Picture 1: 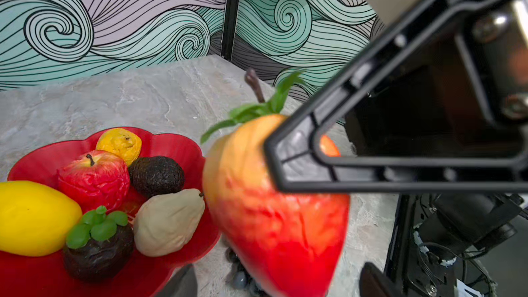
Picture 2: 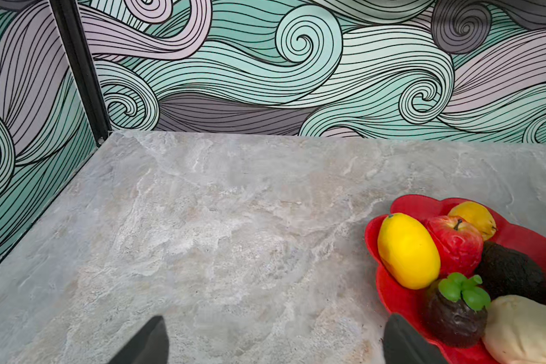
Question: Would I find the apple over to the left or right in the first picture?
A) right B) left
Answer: B

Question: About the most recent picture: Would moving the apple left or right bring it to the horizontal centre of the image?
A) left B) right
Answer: A

